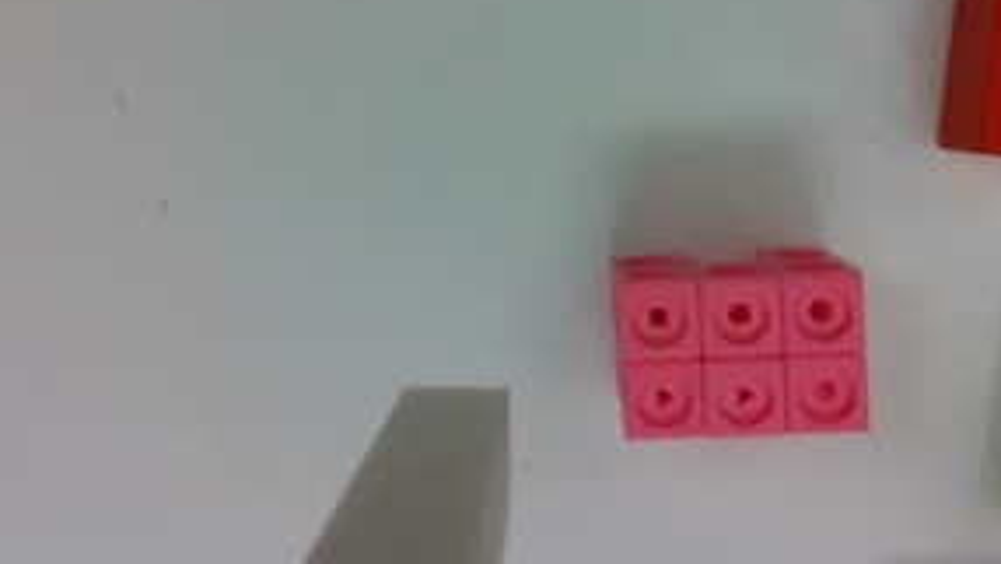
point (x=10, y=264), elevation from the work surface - 0.000 metres
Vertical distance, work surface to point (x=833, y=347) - 0.038 metres
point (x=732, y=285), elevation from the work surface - 0.038 metres
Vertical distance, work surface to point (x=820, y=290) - 0.037 metres
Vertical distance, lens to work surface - 0.294 metres
